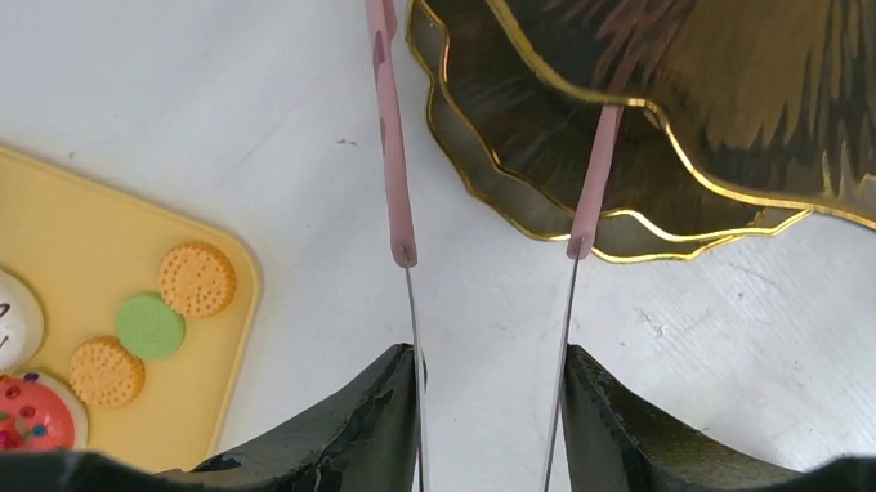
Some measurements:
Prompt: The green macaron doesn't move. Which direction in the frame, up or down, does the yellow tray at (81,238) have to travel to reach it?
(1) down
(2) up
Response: 1

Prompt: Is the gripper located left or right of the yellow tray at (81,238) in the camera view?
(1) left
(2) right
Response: 2

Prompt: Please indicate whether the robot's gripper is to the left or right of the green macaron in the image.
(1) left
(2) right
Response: 2

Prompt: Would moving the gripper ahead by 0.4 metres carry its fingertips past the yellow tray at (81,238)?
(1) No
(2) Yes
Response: 2

